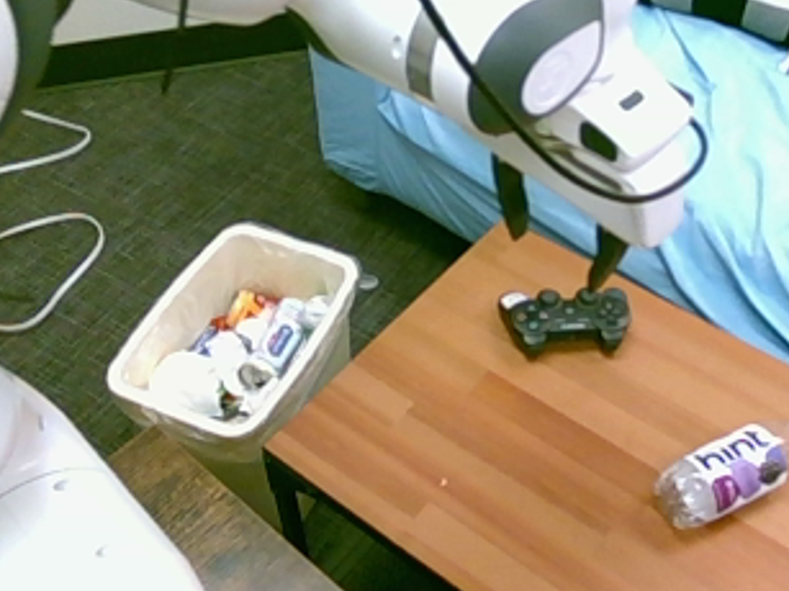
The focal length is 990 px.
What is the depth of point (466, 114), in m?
0.575
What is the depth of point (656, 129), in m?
0.645
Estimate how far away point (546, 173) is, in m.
0.751
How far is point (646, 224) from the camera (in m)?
0.684
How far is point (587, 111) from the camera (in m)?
0.648
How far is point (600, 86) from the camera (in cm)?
64.9
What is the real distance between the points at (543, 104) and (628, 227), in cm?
16.9
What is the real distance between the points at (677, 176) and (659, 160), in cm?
1.9
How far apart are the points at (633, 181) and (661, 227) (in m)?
0.048
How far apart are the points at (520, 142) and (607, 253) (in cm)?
10.7
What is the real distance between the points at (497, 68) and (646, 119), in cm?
14.9
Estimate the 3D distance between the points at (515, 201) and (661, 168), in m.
0.182
